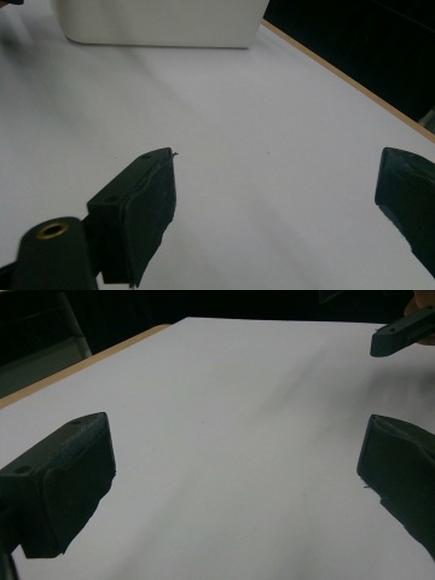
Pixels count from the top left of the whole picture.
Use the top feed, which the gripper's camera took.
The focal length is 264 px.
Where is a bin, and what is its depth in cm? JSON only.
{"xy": [160, 18], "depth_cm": 31.6}
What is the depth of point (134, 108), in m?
0.24
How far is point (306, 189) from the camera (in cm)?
23.8
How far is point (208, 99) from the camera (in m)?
0.29
